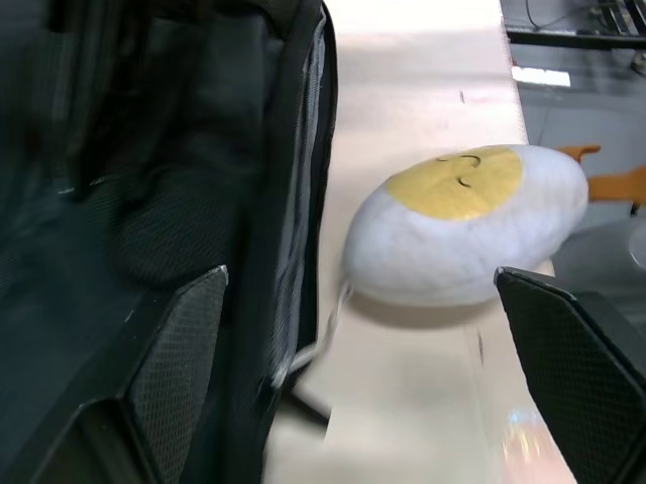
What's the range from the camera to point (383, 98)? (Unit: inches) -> Roughly 9.2 in
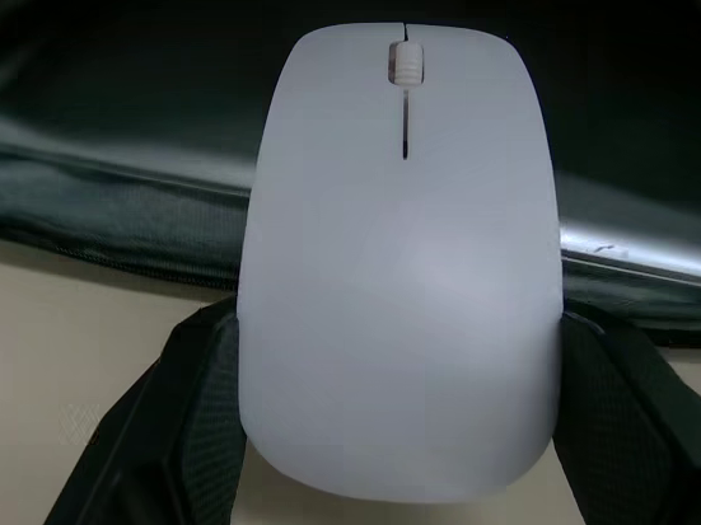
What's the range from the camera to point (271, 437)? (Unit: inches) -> Roughly 3.2 in
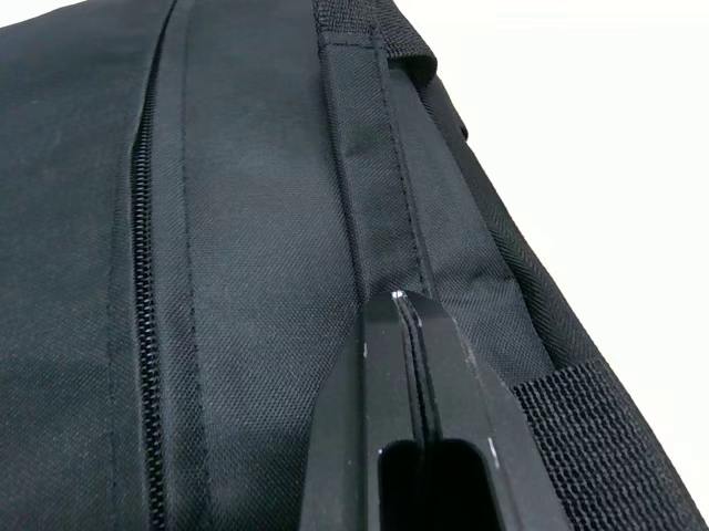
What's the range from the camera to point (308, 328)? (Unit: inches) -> Roughly 3.7 in
